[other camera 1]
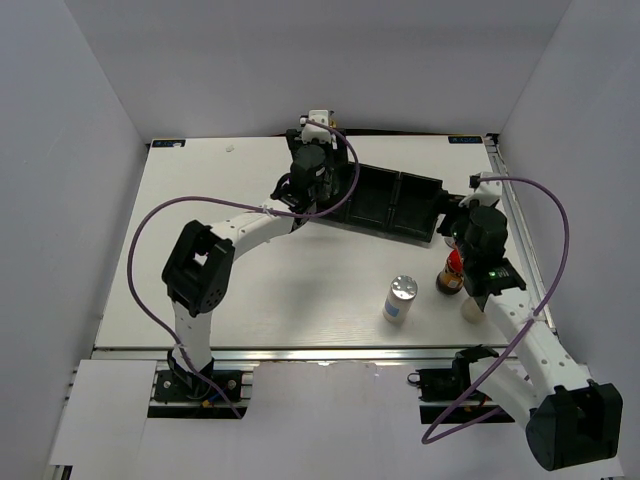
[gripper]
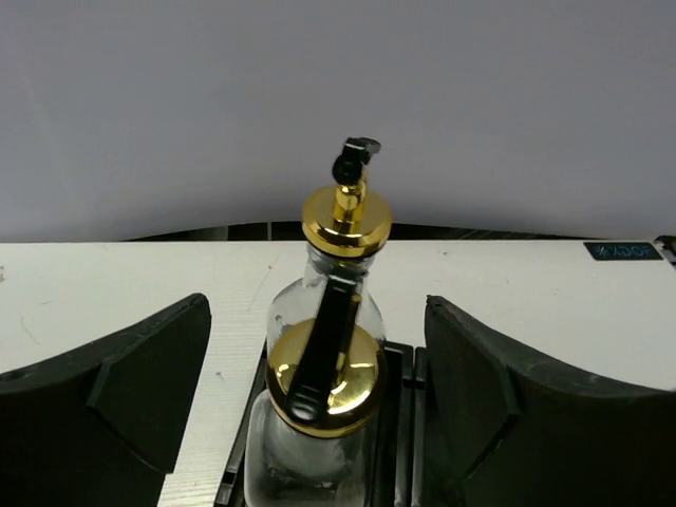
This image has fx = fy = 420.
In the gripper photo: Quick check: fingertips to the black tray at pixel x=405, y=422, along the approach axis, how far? around 1.6 cm
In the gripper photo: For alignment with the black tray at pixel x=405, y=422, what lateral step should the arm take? right by 6.0 cm
